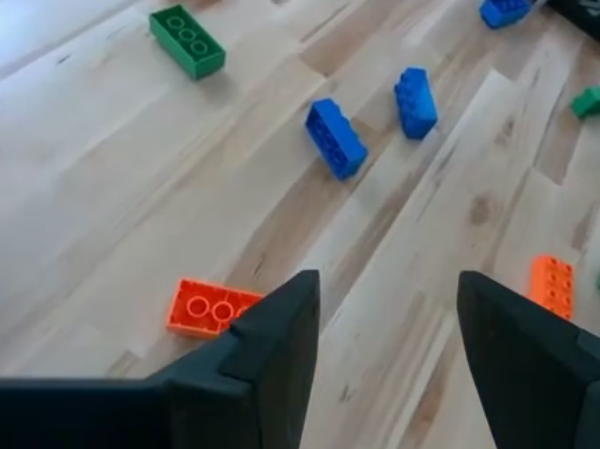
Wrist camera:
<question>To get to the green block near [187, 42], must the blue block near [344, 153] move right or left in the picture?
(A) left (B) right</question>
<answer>A</answer>
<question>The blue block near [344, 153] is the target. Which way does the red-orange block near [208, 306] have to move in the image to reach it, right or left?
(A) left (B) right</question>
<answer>B</answer>
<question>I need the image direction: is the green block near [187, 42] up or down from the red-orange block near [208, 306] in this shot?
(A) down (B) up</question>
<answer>B</answer>
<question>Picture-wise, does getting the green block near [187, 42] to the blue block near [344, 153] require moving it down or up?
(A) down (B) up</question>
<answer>A</answer>
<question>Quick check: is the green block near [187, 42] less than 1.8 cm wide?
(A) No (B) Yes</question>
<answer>A</answer>
